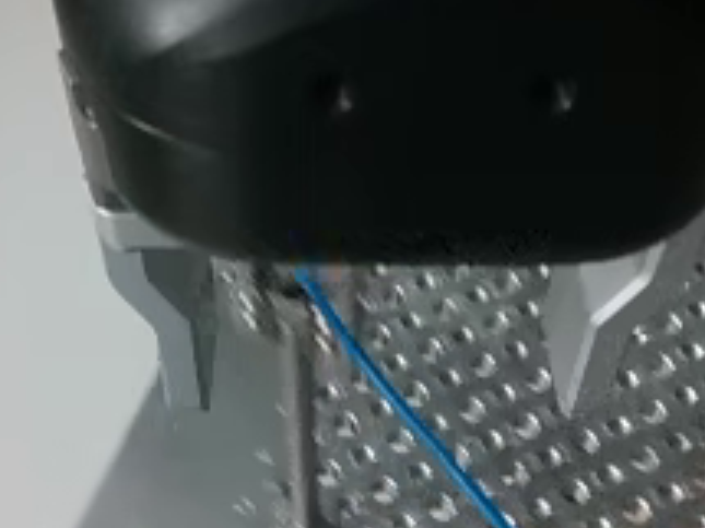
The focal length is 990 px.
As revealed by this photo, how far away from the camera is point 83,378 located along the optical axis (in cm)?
37.2

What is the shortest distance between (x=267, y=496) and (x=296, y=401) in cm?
8.4

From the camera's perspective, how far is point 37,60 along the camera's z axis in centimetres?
49.4

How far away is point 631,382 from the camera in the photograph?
1.189 ft

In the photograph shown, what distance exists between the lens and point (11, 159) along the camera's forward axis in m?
0.450

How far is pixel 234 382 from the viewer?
0.357 meters

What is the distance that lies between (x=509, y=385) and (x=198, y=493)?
11.7 cm

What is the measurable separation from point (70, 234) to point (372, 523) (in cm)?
18.7

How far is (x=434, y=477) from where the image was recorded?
13.15 inches

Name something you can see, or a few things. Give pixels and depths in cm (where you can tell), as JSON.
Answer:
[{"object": "post", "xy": [303, 434], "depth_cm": 27.1}, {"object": "cable", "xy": [460, 470]}]

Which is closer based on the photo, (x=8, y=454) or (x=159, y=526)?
(x=159, y=526)

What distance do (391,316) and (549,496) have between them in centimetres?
9.0

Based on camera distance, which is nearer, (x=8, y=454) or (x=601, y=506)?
(x=601, y=506)

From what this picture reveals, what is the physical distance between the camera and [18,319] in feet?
1.283

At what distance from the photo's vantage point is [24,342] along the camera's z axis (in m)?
0.384

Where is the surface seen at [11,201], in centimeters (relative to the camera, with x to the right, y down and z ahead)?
(-14.9, -2.7, 43.3)

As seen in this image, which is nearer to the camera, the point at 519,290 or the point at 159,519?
the point at 159,519

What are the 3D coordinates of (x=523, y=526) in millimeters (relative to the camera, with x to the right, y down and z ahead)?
(56, 86, 323)
